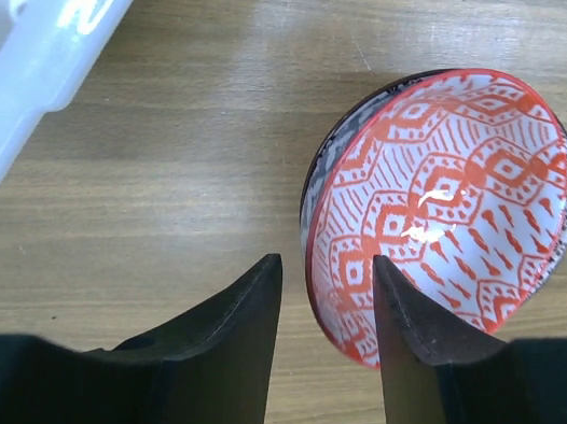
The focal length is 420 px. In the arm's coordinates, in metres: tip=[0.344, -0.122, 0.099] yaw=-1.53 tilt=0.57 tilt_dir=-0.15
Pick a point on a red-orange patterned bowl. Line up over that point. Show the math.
Red-orange patterned bowl: at (460, 185)
Spot straight below the gripper: (322, 243)
Offset right in the picture ≈ 0.064 m
Offset up in the picture ≈ 0.015 m
Picture right, in the arm's axes = (cos(yaw), sin(yaw)) = (cos(-1.53), sin(-1.53)) = (0.041, -0.999)
Picture up, in the arm's axes = (-sin(yaw), cos(yaw)) = (0.999, 0.041)
Move = offset right * picture right + offset up * picture up = 0.064 * (0.041, -0.999) + 0.015 * (0.999, 0.041) = (0.018, -0.063) m
Goal = tip + move = (0.344, -0.122) + (0.018, -0.063) = (0.362, -0.185) m
Length of the move = sqrt(0.018^2 + (-0.063)^2) = 0.066 m
Lined up before moving (within 0.02 m)? 0.066 >= 0.02, so no
